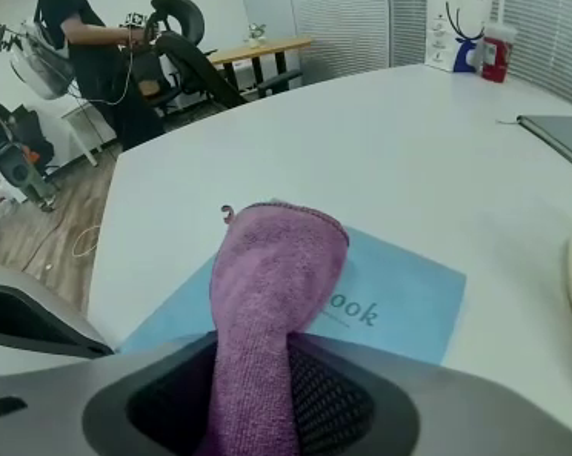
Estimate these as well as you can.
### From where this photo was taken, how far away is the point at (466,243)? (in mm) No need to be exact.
155mm

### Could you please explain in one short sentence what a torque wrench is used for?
A torque wrench is used to tighten bolts or nuts to a specific torque.

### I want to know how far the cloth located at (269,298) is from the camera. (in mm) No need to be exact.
99mm

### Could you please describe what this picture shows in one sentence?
A gripper holds a purple cloth above a light blue book or notebook on a white table, with a person in dark clothing and some office chairs in the background.

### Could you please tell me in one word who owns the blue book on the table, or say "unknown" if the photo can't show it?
Unknown

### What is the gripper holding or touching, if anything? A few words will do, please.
A purple cloth

